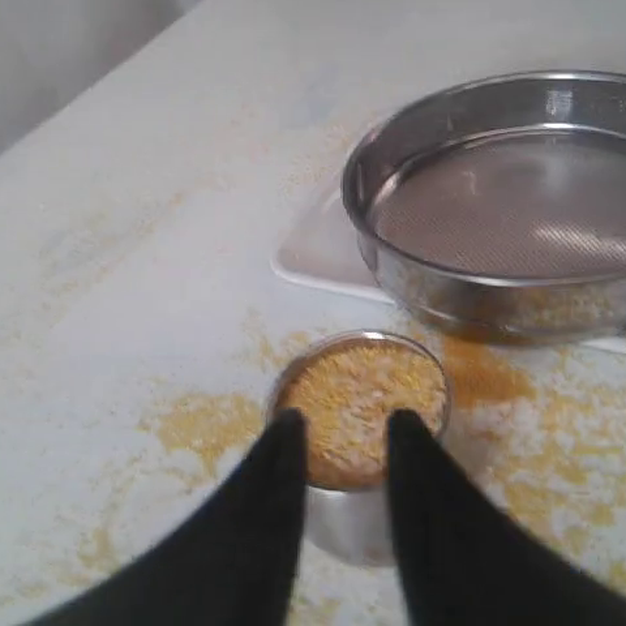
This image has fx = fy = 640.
In 3D, how far are the fingertips from the grains at (360, 384)? Answer: roughly 11.2cm
